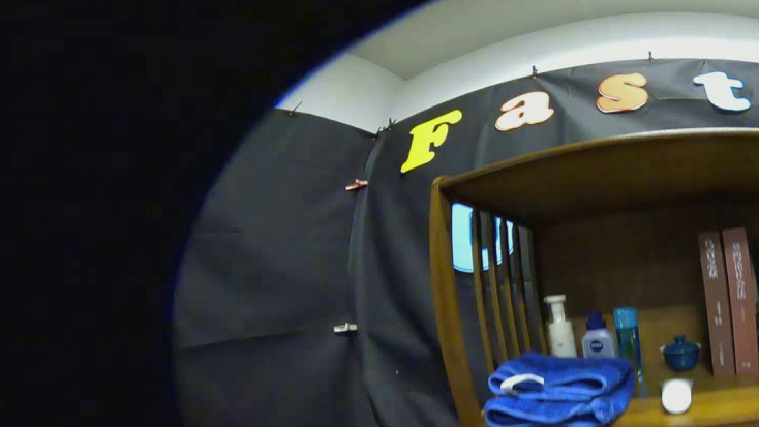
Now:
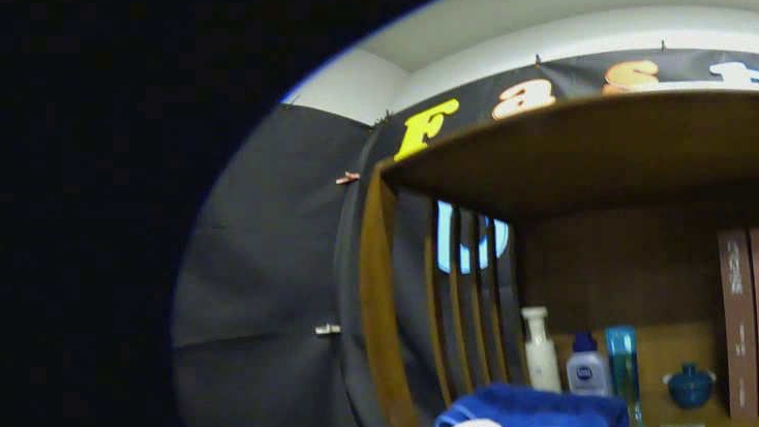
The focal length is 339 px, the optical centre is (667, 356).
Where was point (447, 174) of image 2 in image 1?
[486, 190]
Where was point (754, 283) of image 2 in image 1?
[726, 270]
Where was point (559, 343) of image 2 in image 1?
[575, 323]
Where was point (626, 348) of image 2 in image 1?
[629, 324]
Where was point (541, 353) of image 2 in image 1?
[561, 330]
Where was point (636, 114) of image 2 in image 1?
[630, 149]
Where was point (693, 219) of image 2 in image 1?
[678, 221]
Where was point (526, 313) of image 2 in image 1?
[549, 300]
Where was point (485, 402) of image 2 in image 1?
[524, 364]
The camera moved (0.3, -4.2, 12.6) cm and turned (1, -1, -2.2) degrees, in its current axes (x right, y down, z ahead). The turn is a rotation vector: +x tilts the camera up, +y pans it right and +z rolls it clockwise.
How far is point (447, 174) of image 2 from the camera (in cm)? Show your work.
In image 1: (486, 190)
Lens distortion: too large to triangulate
Depth ~ 25.1 cm
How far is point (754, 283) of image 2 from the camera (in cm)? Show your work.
In image 1: (726, 270)
Lens distortion: too large to triangulate
Depth ~ 39.5 cm
